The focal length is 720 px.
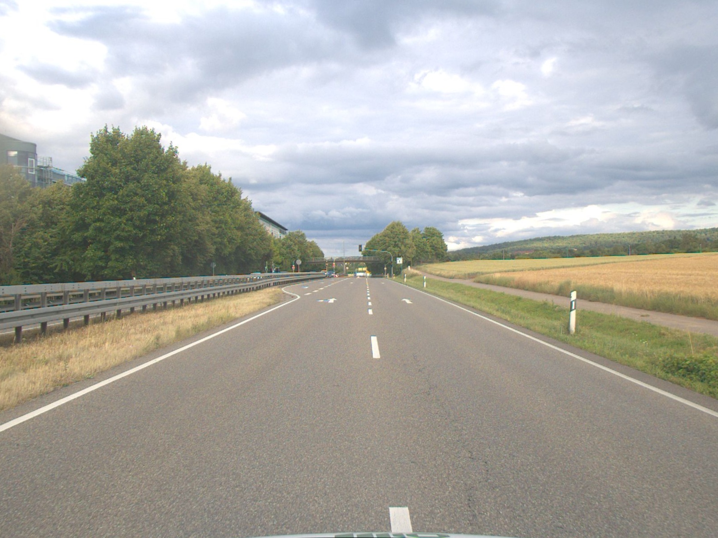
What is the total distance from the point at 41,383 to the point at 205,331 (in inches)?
321

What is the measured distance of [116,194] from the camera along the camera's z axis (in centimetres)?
5852

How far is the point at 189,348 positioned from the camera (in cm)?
1358

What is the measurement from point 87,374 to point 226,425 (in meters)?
3.88

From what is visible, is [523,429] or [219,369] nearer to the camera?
[523,429]

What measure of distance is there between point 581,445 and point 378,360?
19.4 feet

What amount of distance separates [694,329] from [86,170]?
4794cm

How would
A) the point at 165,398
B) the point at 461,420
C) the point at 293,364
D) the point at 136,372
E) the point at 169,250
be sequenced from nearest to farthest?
the point at 461,420
the point at 165,398
the point at 136,372
the point at 293,364
the point at 169,250

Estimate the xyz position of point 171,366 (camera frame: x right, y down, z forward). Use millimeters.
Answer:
(-2884, 1421, 11116)

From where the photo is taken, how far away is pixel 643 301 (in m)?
34.8

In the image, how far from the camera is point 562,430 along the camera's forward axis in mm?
6904

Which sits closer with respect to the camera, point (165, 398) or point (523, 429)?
point (523, 429)

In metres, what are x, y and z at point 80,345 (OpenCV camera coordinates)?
(-5.39, 1.41, 13.97)

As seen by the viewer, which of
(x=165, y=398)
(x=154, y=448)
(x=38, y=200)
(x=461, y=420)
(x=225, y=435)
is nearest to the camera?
(x=154, y=448)

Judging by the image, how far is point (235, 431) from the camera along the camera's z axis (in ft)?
22.1

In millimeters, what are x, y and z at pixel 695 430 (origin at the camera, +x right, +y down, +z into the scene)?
(3253, 1486, 7028)

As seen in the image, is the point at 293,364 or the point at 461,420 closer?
the point at 461,420

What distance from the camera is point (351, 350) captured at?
1338 centimetres

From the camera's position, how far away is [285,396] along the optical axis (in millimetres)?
8571

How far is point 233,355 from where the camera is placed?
1261 cm

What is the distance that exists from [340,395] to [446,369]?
2852 millimetres

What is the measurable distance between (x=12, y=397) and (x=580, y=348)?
1018cm

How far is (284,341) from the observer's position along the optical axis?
15023 millimetres
